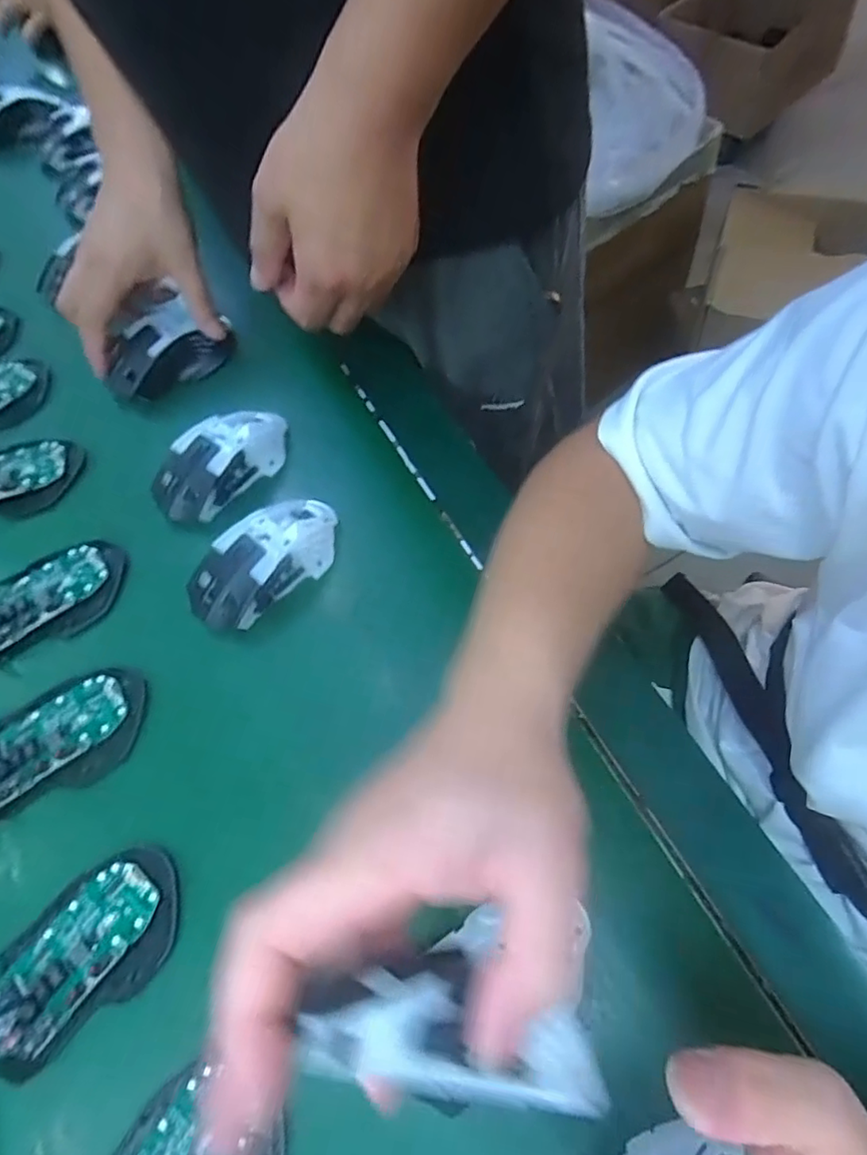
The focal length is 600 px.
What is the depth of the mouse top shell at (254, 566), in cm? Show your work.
Edges: (192, 612), (334, 511)
True size ≈ 12.7 cm
Size in the image = sqrt((334 - 192)^2 + (612 - 511)^2) = 174 px
Depth = focal length * true size / size in the image = 600 * 12.7 / 174 = 43.8 cm
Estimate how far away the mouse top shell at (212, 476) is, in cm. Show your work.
Edges: (158, 508), (281, 416)
True size ≈ 12.1 cm
Size in the image = sqrt((281 - 158)^2 + (508 - 416)^2) = 154 px
Depth = focal length * true size / size in the image = 600 * 12.1 / 154 = 47.1 cm
